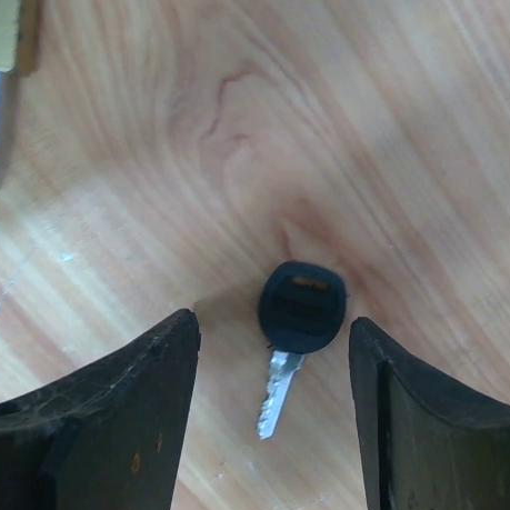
Input: How far do the fingertips need to slide left or right to match up with the key at pixel (301, 322)? I need it in inches. Return JSON. Use signs: + is right.
Output: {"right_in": 0.4}
Input: depth of the key at pixel (301, 322)
I need it in inches. Return JSON.
Output: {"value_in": 5.9}
